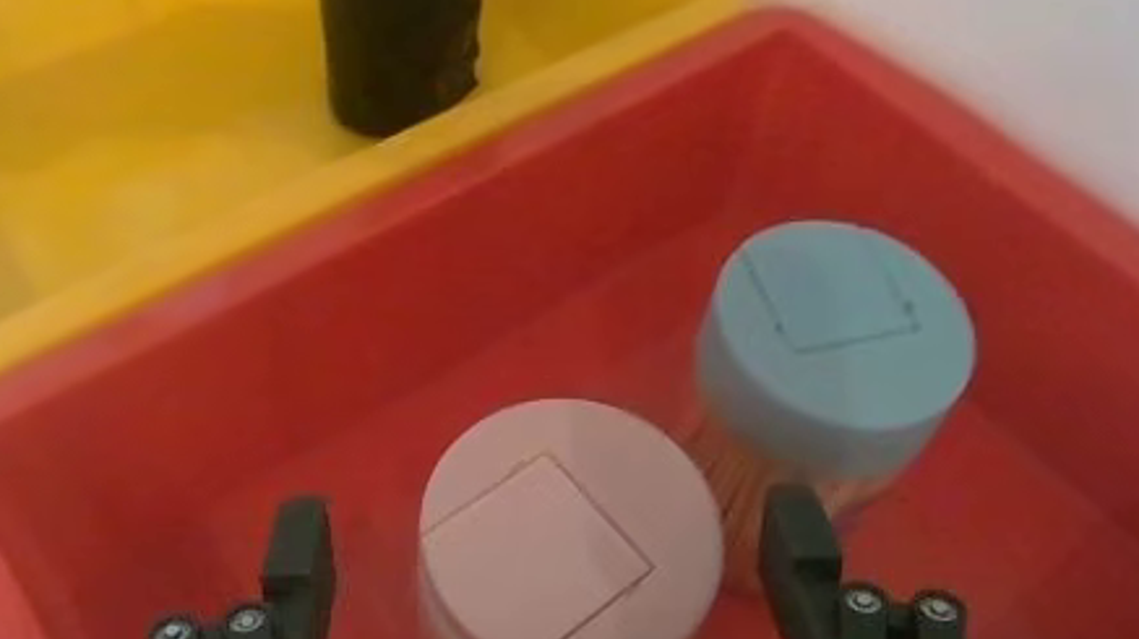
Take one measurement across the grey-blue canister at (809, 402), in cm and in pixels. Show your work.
Real span ~ 5.0 cm
Opposite edges: (710, 303), (891, 483)
Span in the image = sqrt((891 - 710)**2 + (483 - 303)**2) = 255 px
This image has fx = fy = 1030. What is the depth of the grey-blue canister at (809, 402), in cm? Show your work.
Depth = focal length * real span / span in the image = 1030 * 5.0 / 255 = 20.2 cm
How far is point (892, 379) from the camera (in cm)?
18.9
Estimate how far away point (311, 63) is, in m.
0.36
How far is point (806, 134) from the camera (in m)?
0.28
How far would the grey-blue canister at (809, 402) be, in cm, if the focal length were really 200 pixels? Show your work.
Depth = focal length * real span / span in the image = 200 * 5.0 / 255 = 3.9 cm
